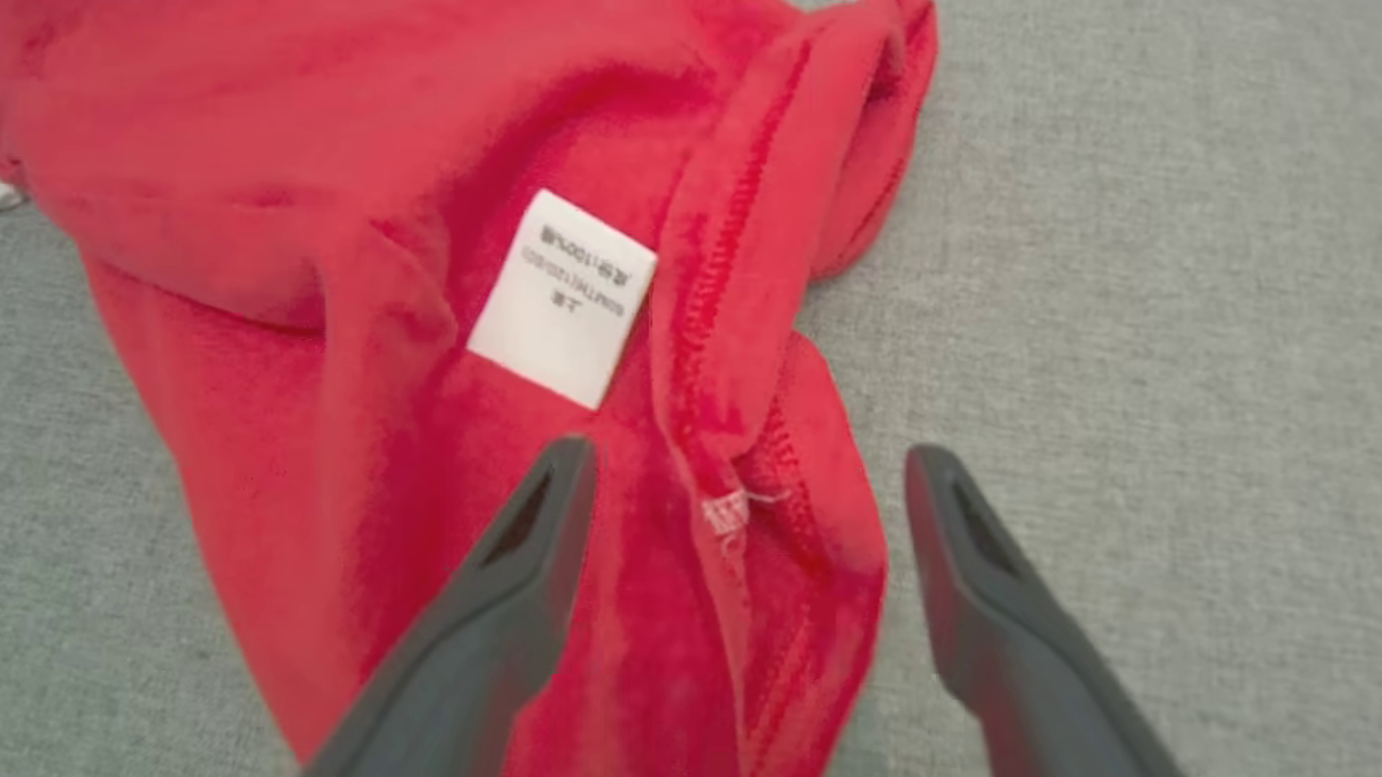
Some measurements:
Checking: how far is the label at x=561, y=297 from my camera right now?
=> 13.9 cm
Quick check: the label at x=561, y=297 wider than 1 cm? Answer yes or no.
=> yes
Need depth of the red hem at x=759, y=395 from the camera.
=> 13.5 cm
